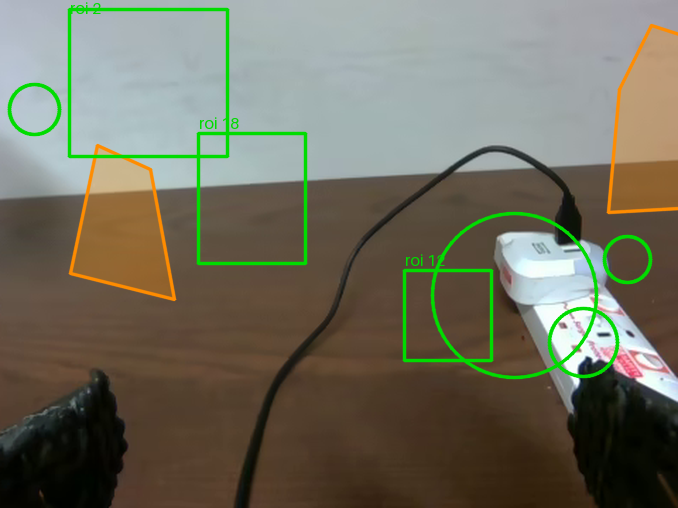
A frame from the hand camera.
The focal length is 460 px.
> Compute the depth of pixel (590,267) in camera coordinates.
around 12.3in
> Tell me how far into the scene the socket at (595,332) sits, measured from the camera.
around 11.7in
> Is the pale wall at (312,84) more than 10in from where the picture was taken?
yes
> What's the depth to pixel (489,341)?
around 13.2in
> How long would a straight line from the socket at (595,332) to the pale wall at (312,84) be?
around 16.3in
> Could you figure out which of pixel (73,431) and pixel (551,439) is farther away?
pixel (551,439)
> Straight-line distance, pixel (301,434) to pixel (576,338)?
around 7.3in
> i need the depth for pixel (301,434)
around 11.1in
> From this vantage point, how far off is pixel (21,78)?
around 22.2in
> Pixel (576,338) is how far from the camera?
around 11.7in
